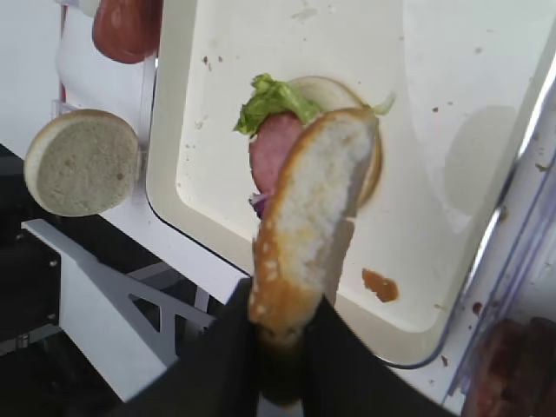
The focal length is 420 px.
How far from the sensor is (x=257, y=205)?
0.921 ft

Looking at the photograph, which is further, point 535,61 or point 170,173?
point 170,173

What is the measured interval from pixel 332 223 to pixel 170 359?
19.51 inches

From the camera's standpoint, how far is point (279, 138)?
26.3cm

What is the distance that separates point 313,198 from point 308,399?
42 millimetres

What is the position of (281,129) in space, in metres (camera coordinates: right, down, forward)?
(0.000, -0.040, 0.260)

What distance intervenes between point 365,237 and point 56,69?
36.0 centimetres

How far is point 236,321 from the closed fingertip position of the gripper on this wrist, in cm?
3.0

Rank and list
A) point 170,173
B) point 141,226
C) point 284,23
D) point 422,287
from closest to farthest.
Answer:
point 422,287
point 284,23
point 170,173
point 141,226

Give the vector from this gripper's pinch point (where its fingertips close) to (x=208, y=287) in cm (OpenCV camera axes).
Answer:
(-6.2, 4.8, 25.3)

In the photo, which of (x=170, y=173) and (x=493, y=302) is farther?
(x=170, y=173)

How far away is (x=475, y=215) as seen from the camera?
22.6 cm

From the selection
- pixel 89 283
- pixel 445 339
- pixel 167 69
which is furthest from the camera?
pixel 89 283

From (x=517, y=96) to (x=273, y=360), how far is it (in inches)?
7.15

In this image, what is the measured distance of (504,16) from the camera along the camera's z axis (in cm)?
20.4

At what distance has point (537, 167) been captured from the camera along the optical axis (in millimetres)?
208

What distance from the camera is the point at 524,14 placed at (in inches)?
7.82

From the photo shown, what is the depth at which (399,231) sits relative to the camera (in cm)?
25.2

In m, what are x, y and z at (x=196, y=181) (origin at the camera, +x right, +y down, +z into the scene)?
(-0.070, -0.012, 0.354)

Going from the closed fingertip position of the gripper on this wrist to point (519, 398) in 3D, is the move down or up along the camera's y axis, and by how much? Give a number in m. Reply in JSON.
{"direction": "down", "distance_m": 0.051}

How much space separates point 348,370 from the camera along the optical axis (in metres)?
0.07

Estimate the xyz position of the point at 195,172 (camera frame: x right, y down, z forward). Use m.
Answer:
(-0.070, -0.019, 0.352)

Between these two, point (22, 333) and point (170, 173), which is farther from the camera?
point (22, 333)

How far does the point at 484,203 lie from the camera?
8.75 inches

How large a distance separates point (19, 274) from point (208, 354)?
17.79 inches

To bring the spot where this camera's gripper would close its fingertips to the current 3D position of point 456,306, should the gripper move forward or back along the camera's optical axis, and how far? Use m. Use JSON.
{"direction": "forward", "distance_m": 0.105}

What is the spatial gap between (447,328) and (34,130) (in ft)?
1.63
